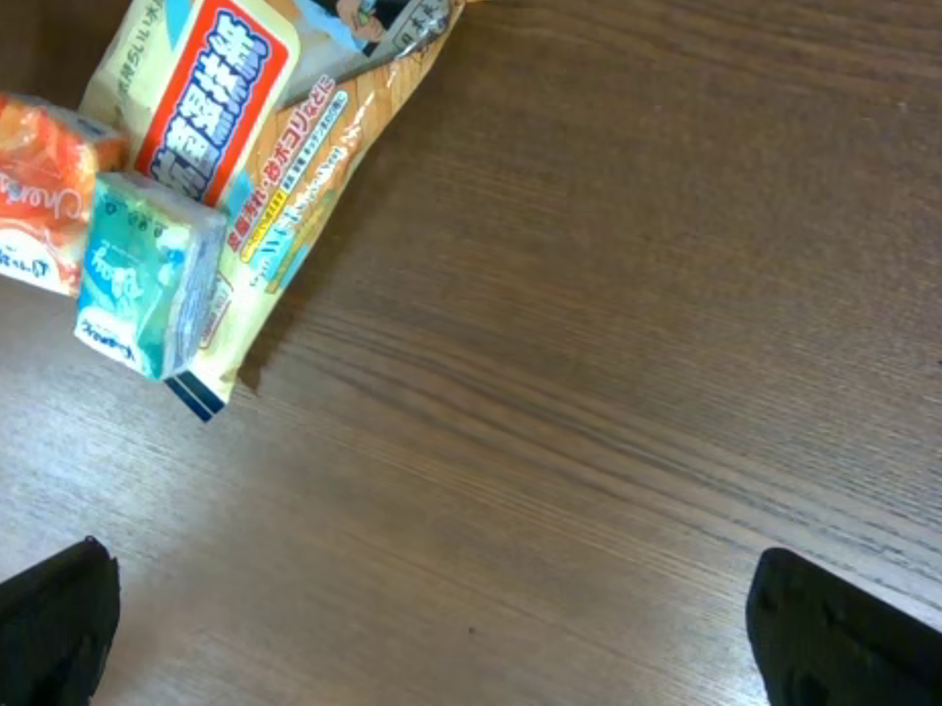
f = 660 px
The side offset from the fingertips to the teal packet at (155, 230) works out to 11 cm to the left.
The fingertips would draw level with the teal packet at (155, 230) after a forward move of 17 cm.
